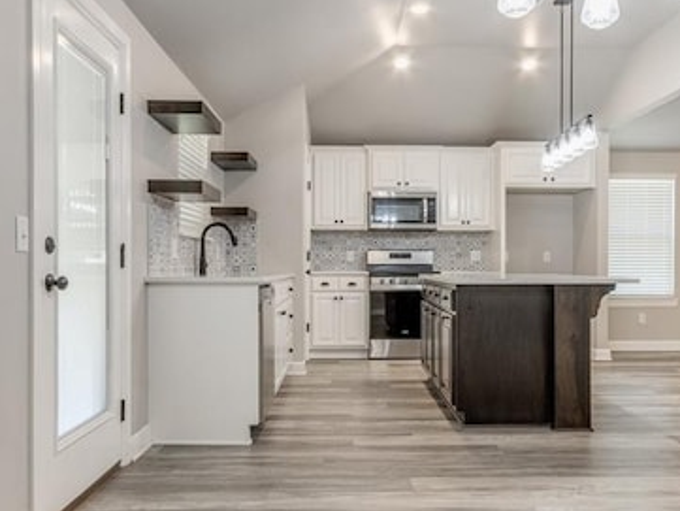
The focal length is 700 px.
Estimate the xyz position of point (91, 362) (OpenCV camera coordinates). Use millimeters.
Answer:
(-1089, 479, 3315)

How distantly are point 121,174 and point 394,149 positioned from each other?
4341mm

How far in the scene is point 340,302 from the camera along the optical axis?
7336 mm

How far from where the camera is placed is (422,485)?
10.3 ft

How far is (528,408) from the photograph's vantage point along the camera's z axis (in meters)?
4.25

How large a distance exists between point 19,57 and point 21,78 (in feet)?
0.22

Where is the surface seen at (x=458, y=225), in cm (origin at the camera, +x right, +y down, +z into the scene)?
(130, -33, 749)

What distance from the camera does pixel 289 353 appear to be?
635 centimetres

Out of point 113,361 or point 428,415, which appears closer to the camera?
point 113,361

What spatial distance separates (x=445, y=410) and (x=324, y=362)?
8.39 ft

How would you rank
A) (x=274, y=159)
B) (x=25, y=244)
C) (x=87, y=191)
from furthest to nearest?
(x=274, y=159) → (x=87, y=191) → (x=25, y=244)

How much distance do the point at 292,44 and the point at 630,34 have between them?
9.76 feet

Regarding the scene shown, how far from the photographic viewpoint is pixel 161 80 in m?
4.40

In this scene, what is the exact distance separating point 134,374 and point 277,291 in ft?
4.85

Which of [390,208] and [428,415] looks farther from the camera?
[390,208]

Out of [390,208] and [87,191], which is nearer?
[87,191]

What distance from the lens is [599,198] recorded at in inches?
281

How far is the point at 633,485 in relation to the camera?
9.88ft

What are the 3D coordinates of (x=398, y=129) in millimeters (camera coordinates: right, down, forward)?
(655, -1379, 7638)

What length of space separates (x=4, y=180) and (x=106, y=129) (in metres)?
1.11

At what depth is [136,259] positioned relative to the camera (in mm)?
3885

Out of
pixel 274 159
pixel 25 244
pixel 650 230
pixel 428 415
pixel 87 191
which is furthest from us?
pixel 650 230

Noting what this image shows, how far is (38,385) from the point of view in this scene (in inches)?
103
